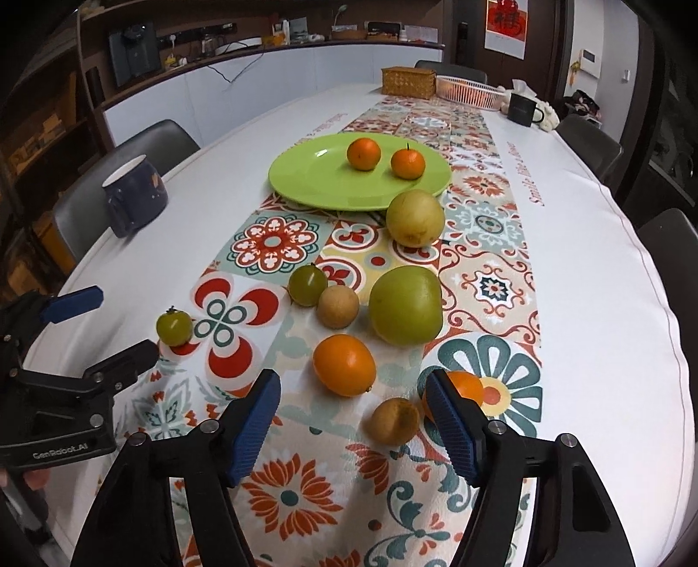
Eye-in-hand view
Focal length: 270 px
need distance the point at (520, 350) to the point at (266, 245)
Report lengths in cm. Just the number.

23.2

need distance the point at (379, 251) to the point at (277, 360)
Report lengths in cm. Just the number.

12.3

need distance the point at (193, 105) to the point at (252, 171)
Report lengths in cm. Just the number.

90.5

